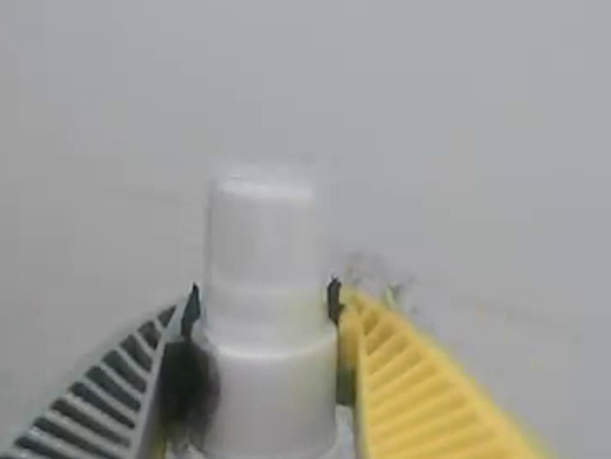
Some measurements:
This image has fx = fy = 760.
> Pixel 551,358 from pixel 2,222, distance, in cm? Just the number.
81.4
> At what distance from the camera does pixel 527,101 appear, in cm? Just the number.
61.6
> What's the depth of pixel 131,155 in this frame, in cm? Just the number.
91.7
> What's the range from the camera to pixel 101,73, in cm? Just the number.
94.2
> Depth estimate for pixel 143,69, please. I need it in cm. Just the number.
89.6
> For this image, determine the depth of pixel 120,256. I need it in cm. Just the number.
94.7
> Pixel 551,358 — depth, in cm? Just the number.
61.3
